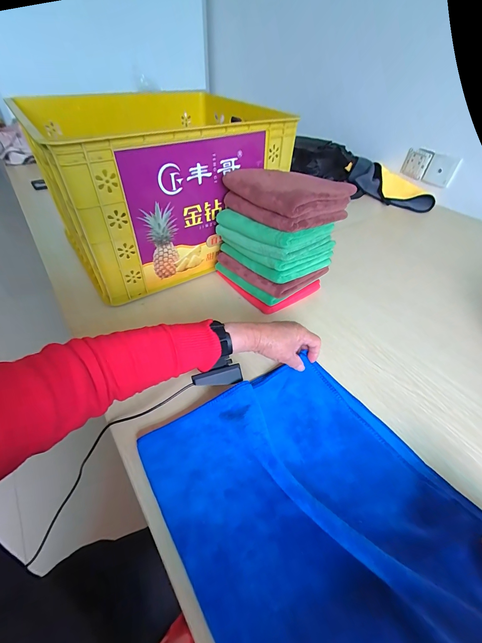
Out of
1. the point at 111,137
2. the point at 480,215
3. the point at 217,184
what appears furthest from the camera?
the point at 480,215

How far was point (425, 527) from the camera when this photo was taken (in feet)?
1.003

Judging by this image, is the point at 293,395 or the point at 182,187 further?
the point at 182,187

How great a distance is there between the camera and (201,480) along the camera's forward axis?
13.21 inches

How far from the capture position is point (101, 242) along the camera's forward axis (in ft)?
1.569

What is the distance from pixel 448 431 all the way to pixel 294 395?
0.224 m

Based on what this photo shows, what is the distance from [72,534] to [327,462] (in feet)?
1.344

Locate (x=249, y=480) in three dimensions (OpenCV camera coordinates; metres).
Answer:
(0.011, 0.190, 0.334)

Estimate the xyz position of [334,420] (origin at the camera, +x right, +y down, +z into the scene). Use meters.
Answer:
(0.132, 0.139, 0.395)

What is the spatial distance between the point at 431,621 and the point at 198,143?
2.159 ft

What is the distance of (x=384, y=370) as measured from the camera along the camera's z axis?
47.0 centimetres

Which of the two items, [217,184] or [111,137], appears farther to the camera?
[217,184]

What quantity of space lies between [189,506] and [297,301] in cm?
41.8

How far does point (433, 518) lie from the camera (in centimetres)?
31.0

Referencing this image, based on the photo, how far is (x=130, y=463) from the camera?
1.185 ft

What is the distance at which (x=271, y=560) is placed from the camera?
0.283 metres

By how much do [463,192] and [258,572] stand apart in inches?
51.56

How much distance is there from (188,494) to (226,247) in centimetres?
43.1

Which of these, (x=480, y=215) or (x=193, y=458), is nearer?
(x=193, y=458)

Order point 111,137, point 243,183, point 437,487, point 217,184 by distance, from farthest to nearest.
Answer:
point 217,184
point 243,183
point 111,137
point 437,487

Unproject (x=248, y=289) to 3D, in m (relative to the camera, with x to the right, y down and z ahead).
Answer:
(0.015, -0.064, 0.565)

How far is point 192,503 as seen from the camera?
1.038ft

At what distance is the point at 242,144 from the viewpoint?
1.729ft
